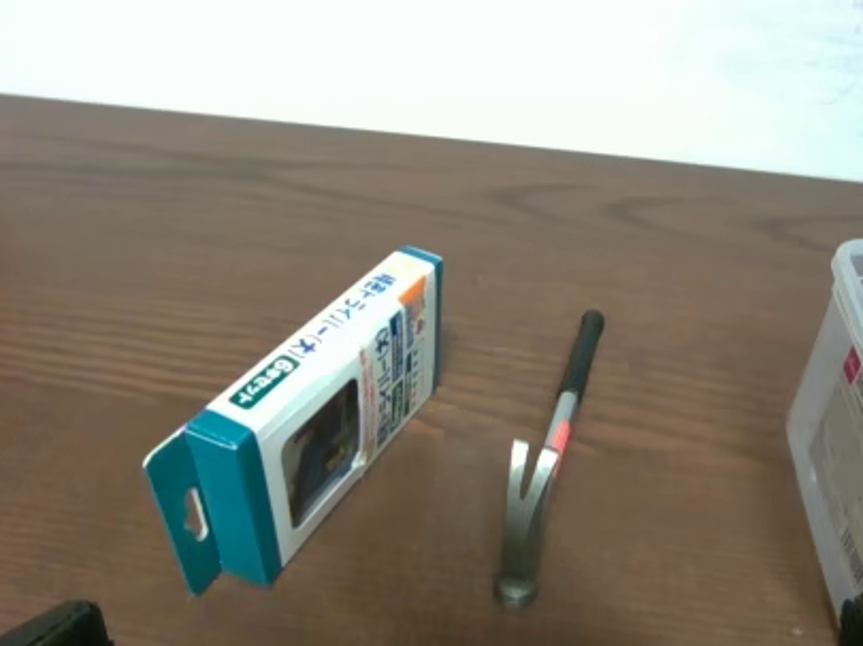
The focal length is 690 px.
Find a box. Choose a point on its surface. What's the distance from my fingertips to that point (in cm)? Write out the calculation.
Where the fingertips would meet: pixel (490, 630), depth ≈ 9.5 cm
Box: pixel (252, 472), depth ≈ 22.4 cm
Ahead = object depth − fingertip depth = 22.4 − 9.5 = 12.9 cm
Right of the fingertips ≈ -7.8 cm
Down from the fingertips ≈ -0.6 cm
Straight-line distance = √(ahead² + right² + down²) = √(12.9² + (-7.8)² + (-0.6)²) = 15.1 cm
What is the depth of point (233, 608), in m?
0.256
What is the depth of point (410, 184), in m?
0.529
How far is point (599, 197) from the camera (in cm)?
53.3
